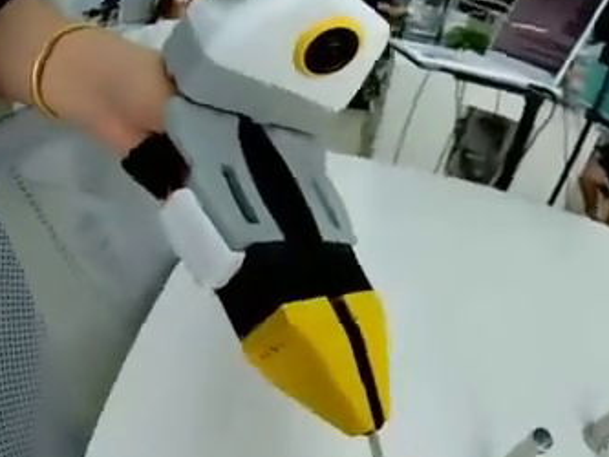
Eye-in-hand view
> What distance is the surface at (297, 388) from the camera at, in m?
0.108 metres
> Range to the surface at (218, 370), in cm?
23.5 centimetres
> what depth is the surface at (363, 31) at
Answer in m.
0.133 metres
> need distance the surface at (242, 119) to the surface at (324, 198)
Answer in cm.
4.8 centimetres
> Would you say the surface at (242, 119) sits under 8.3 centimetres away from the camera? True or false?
False
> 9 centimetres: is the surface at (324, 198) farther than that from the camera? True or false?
True
